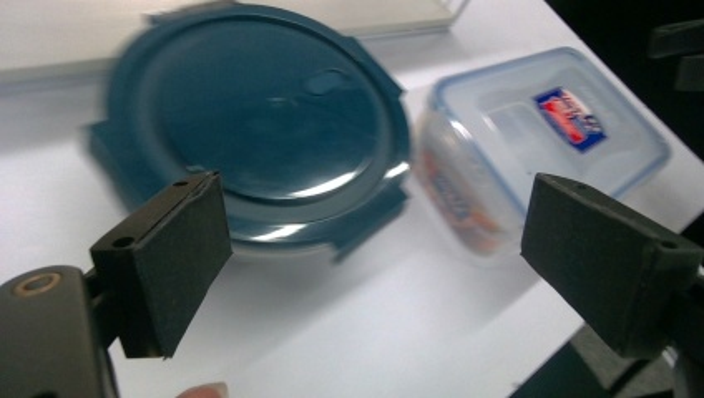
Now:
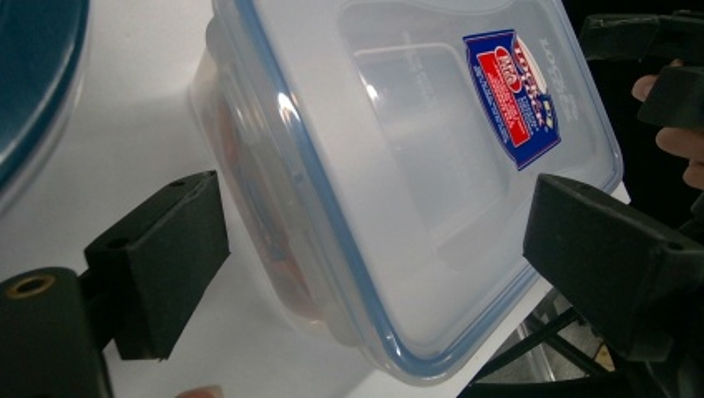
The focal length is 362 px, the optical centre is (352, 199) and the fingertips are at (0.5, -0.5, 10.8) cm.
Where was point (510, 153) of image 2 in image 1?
[574, 147]
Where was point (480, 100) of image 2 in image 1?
[548, 125]
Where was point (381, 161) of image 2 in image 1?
[512, 162]
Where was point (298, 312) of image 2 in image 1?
[479, 252]
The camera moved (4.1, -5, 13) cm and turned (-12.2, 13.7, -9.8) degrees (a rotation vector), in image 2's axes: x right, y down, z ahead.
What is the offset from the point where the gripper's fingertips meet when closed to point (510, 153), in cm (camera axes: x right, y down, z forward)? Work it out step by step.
In image 1: (574, 147)
Lens distortion: small
With the camera's turn undone = (574, 147) rotated by (12.2, -13.7, 9.8) degrees = (486, 105)
Shift in y = 105 - 153 = -48 px
Pixels from centre = 105 - 199 = -94 px
Depth = (focal length * move down - pixels from centre * move ahead) / shift = (362 * (-5) - (-94) * 13) / (-48) = (-1810 - (-1222)) / (-48) = -588 / (-48) = 12.2 cm
Right of the camera = (x - centre x) * depth / focal length = (510 - 352) * 12.2 / 362 = 5.3 cm
Down from the camera = (y - centre y) * depth / focal length = (153 - 199) * 12.2 / 362 = -1.6 cm
Offset = (right, down, depth) - fingertips = (5.3, -1.6, 12.2) - (0.5, -0.5, 10.8) = (4.8, -1.1, 1.4) cm
Between the fingers? no
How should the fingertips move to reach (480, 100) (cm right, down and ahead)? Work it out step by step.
In image 1: (548, 125)
Lens distortion: small
With the camera's turn undone = (548, 125) rotated by (12.2, -13.7, 9.8) degrees = (470, 79)
Shift in y = 79 - 100 = -21 px
Pixels from centre = 79 - 199 = -120 px
Depth = (focal length * move down - pixels from centre * move ahead) / shift = (362 * (-5) - (-120) * 13) / (-21) = (-1810 - (-1560)) / (-21) = -250 / (-21) = 11.9 cm
Right of the camera = (x - centre x) * depth / focal length = (480 - 352) * 11.9 / 362 = 4.2 cm
Down from the camera = (y - centre y) * depth / focal length = (100 - 199) * 11.9 / 362 = -3.3 cm
Offset = (right, down, depth) - fingertips = (4.2, -3.3, 11.9) - (0.5, -0.5, 10.8) = (3.7, -2.8, 1.1) cm
Between the fingers? no
